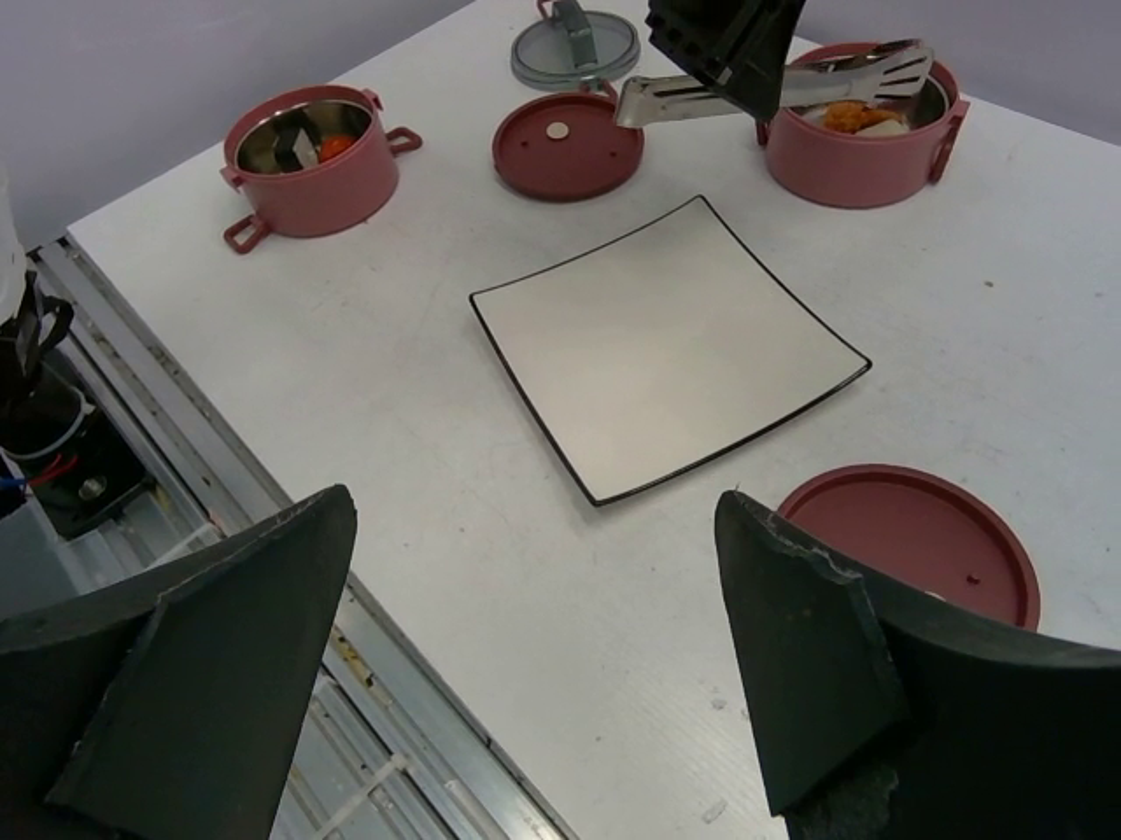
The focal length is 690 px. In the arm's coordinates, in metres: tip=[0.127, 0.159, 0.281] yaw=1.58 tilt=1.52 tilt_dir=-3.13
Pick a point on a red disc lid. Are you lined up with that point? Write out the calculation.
Red disc lid: pixel (901, 520)
Going straight down, the gripper lands at: (608, 756)
Offset right in the image ≈ 0.182 m
Offset up in the image ≈ 0.127 m
Image right, in the arm's axes = (cos(yaw), sin(yaw)) = (cos(1.58), sin(1.58)) = (-0.009, 1.000)
Image up, in the arm's axes = (-sin(yaw), cos(yaw)) = (-1.000, -0.009)
Move = offset right × image right + offset up × image up = 0.182 × (-0.009, 1.000) + 0.127 × (-1.000, -0.009) = (-0.129, 0.181) m
New position = tip + move = (0.127, 0.159) + (-0.129, 0.181) = (-0.002, 0.340) m
Length of the move = √((-0.129)² + 0.181²) = 0.222 m
Lined up (within 0.02 m)? 0.222 ≥ 0.02, so no
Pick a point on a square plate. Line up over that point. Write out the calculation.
Square plate: pixel (655, 350)
Going straight down, the gripper lands at: (608, 756)
Offset right in the image ≈ 0.045 m
Offset up in the image ≈ 0.272 m
Image right, in the arm's axes = (cos(yaw), sin(yaw)) = (cos(1.58), sin(1.58)) = (-0.009, 1.000)
Image up, in the arm's axes = (-sin(yaw), cos(yaw)) = (-1.000, -0.009)
Move = offset right × image right + offset up × image up = 0.045 × (-0.009, 1.000) + 0.272 × (-1.000, -0.009) = (-0.272, 0.043) m
New position = tip + move = (0.127, 0.159) + (-0.272, 0.043) = (-0.145, 0.202) m
Length of the move = √((-0.272)² + 0.043²) = 0.275 m
Already lined up (within 0.02 m)? 0.275 ≥ 0.02, so no
